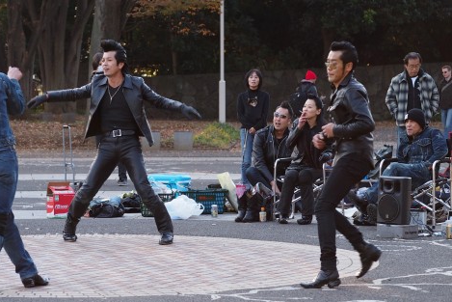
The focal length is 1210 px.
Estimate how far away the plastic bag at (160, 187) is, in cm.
1451.6
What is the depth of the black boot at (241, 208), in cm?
1404.7
